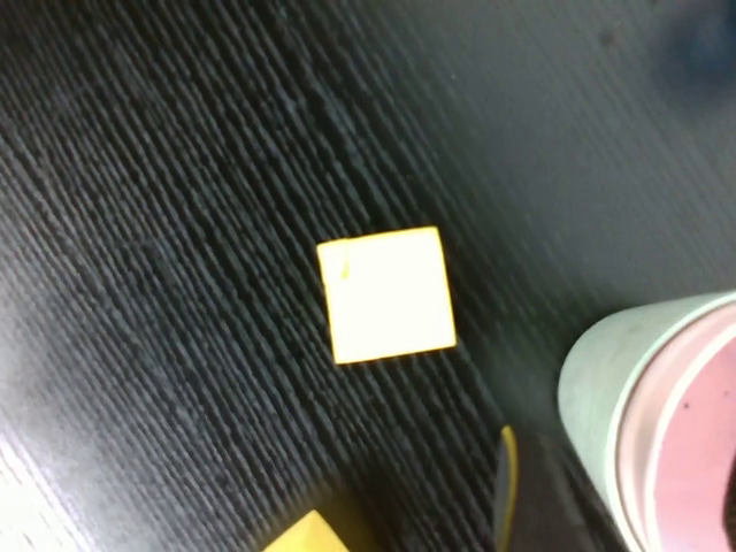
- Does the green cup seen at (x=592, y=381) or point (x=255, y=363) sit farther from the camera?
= point (x=255, y=363)
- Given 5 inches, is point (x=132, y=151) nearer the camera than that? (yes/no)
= no
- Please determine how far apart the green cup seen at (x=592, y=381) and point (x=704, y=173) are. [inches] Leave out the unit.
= 4.0
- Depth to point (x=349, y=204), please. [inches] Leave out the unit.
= 10.4
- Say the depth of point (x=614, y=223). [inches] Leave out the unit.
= 10.4
